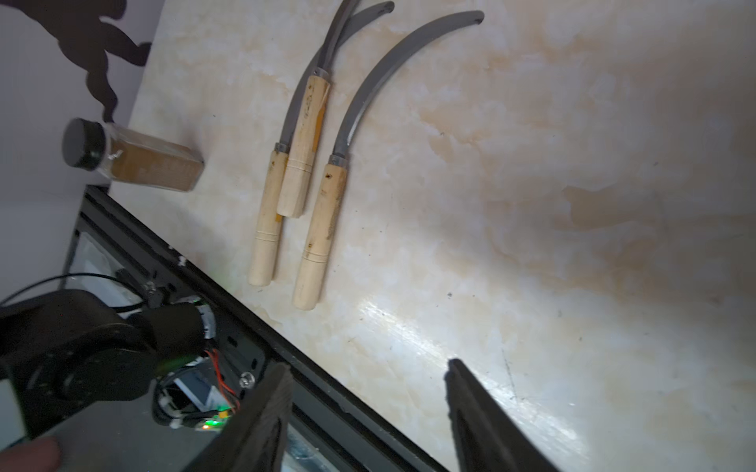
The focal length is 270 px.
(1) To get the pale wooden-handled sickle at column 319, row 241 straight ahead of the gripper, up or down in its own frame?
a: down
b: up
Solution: a
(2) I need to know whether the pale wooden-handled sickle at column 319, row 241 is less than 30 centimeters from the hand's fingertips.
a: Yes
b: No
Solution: a
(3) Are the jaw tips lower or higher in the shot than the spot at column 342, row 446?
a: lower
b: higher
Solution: b
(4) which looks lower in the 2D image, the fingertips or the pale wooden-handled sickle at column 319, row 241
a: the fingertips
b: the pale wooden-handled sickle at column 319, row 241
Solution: a
